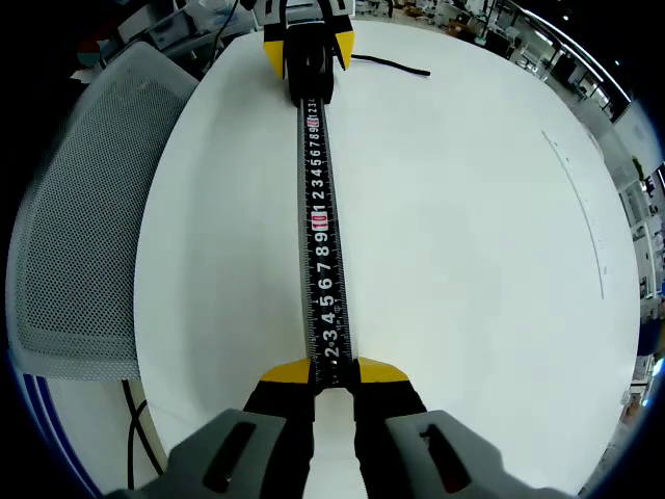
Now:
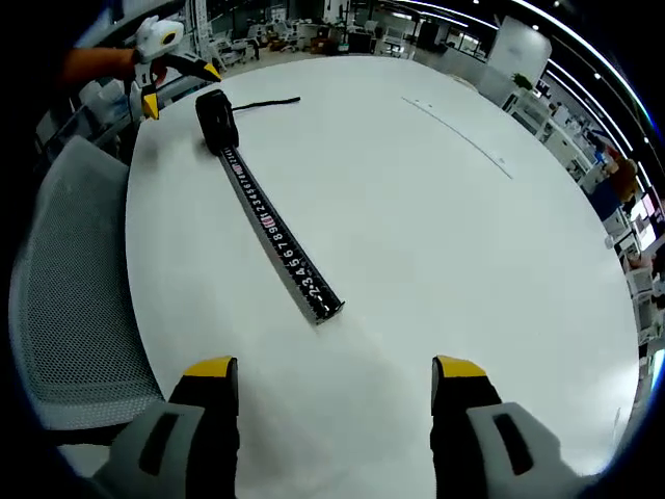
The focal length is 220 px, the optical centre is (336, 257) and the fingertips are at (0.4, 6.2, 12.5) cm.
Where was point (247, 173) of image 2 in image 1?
[324, 137]
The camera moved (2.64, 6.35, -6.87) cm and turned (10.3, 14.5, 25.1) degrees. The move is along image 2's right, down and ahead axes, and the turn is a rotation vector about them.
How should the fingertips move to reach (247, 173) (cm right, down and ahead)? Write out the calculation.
Match in image 1: (324, 137)
Lens distortion: too large to triangulate
Estimated depth: about 22.8 cm
Right of the camera: about -10.3 cm
Down from the camera: about -9.8 cm
From the fingertips = (right, down, depth) - fingertips = (-10.3, -9.8, 22.8) - (0.4, 6.2, 12.5) = (-10.7, -16.0, 10.3) cm
Would closing now pinch that exact spot? no
